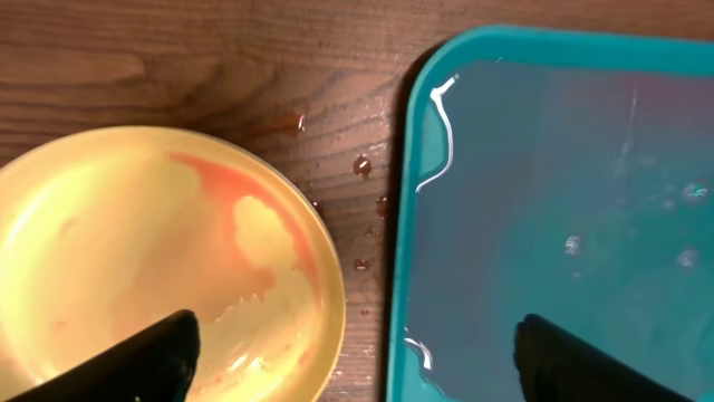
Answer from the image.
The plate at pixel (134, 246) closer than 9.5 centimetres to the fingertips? No.
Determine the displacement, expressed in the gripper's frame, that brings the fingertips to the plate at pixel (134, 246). Left 11.9 centimetres, down 3.3 centimetres, forward 9.0 centimetres.
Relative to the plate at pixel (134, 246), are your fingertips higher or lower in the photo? Lower.
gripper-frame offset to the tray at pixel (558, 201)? Right 12.4 centimetres, down 2.5 centimetres, forward 13.0 centimetres.
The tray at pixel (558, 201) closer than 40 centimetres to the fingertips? Yes.
